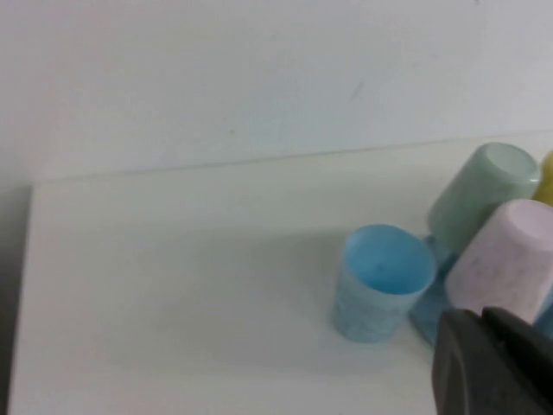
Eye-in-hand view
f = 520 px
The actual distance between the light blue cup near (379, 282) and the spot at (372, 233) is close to 5.3 centimetres.
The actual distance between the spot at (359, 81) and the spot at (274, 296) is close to 28.4 centimetres.
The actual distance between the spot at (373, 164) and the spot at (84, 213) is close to 36.1 centimetres.
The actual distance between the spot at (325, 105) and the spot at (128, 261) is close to 29.6 centimetres.
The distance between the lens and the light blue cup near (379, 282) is 48.9 centimetres.
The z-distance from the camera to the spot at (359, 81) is 62.3 centimetres.
